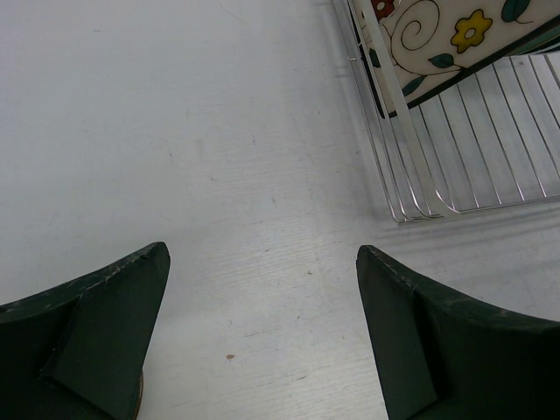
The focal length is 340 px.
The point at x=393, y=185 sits 379 mm from the camera.
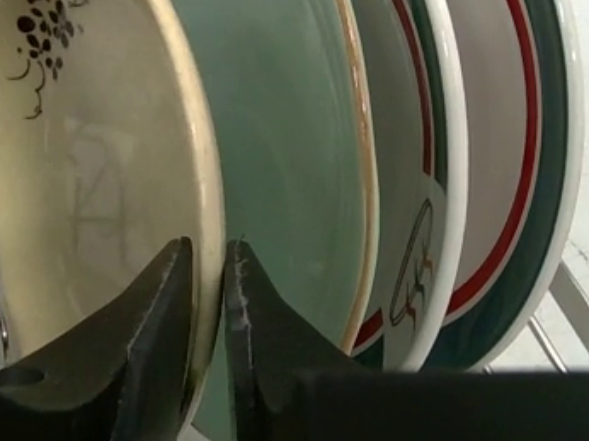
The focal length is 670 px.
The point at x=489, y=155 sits 189 mm from the camera.
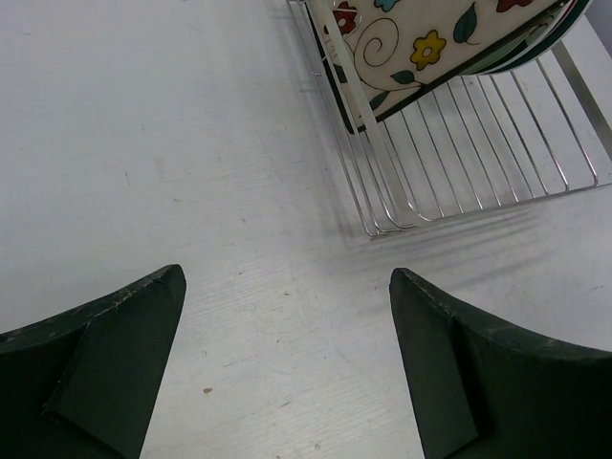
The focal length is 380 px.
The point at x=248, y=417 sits 307 mm from the camera.
